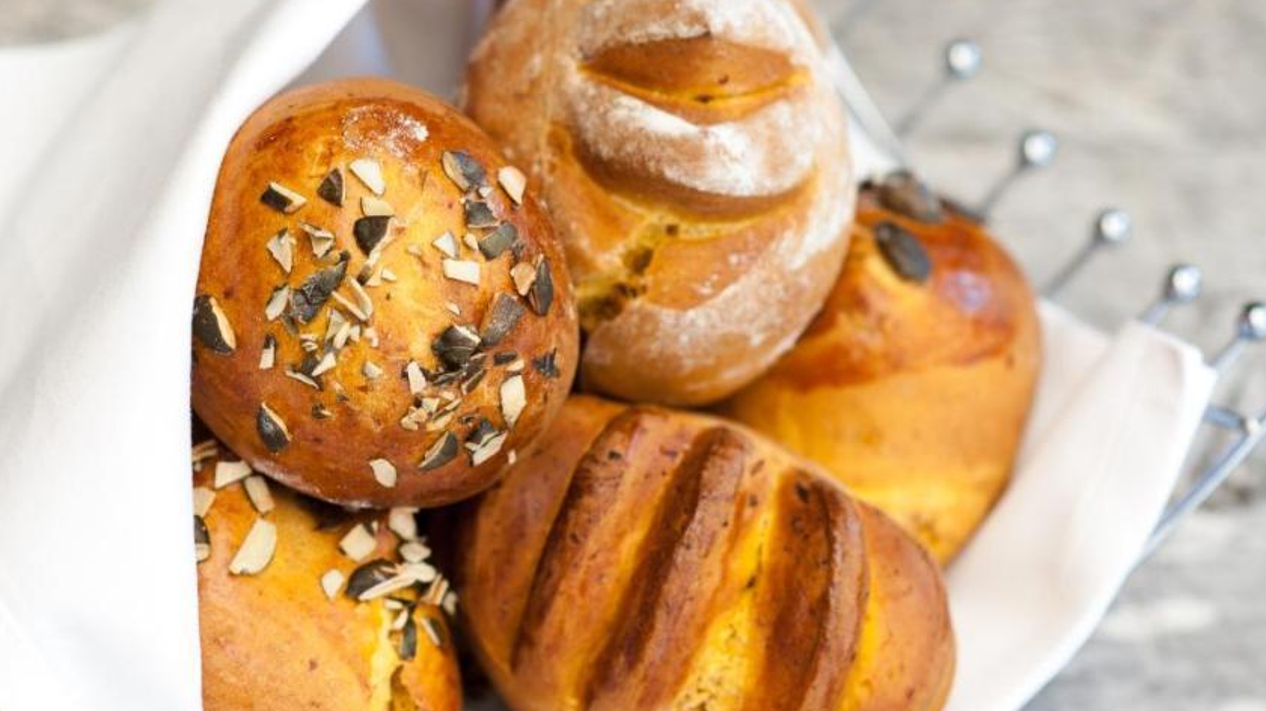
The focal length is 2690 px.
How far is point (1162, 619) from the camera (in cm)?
58.4
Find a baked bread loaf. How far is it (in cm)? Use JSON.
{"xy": [698, 607], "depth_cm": 47.6}
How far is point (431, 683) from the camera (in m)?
0.483
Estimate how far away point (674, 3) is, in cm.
49.7
